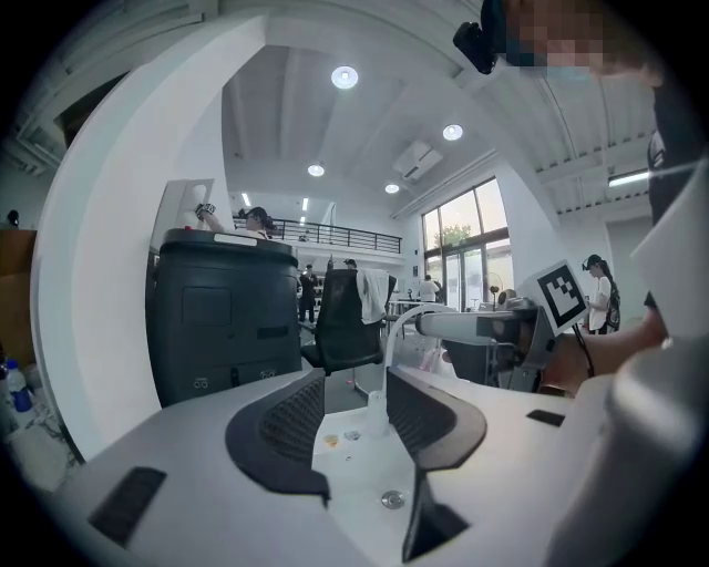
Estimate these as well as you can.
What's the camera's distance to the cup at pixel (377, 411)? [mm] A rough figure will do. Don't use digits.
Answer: Three hundred forty-seven millimetres.
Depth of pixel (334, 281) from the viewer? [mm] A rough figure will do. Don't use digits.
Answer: Eight hundred forty-five millimetres.
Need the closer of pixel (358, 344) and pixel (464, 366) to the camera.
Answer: Pixel (464, 366).
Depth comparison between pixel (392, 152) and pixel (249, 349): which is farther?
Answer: Pixel (392, 152).
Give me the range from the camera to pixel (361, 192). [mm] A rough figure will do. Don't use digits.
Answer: Six thousand seventy-six millimetres.
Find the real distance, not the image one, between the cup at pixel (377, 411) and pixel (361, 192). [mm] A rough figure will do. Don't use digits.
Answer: Six thousand nine hundred sixty-seven millimetres.
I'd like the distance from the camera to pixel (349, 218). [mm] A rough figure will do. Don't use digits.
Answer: Six thousand eighty-six millimetres.
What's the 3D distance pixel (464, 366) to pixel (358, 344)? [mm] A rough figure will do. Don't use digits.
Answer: Eight hundred forty-three millimetres.
